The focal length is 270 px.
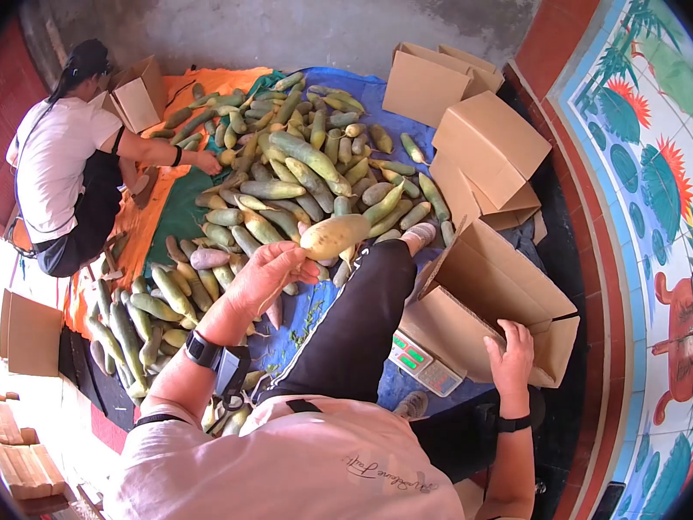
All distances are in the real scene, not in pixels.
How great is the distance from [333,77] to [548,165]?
124.0 centimetres

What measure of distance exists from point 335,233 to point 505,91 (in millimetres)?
1516

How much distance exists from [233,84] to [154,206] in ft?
2.81

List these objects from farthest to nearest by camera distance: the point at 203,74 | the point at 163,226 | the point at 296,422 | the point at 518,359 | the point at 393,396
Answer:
the point at 203,74, the point at 163,226, the point at 393,396, the point at 518,359, the point at 296,422

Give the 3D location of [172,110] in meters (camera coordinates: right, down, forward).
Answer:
(-1.050, -0.902, 1.171)

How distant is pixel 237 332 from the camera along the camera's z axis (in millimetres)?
314

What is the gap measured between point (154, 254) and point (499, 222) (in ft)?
4.51

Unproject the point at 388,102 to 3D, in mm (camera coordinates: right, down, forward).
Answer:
(208, -766, 1126)

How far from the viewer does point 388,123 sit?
1139mm

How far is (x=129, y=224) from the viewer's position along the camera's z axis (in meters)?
0.87

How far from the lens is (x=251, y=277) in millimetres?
303

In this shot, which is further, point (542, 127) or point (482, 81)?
point (482, 81)

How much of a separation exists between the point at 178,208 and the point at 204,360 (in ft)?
2.93

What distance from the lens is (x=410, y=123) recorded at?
3.837 ft

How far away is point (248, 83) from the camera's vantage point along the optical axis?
1.18m

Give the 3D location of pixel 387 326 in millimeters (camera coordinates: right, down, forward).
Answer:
(72, 117, 455)

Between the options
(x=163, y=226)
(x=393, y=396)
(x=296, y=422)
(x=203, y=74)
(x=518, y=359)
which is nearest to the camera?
(x=296, y=422)

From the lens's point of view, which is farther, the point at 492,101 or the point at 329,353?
the point at 492,101

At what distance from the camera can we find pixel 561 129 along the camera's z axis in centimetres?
73.3

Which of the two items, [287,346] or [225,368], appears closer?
[225,368]

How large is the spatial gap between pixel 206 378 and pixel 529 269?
0.61 metres

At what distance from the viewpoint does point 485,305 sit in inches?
26.30

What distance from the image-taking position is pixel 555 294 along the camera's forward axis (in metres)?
0.44
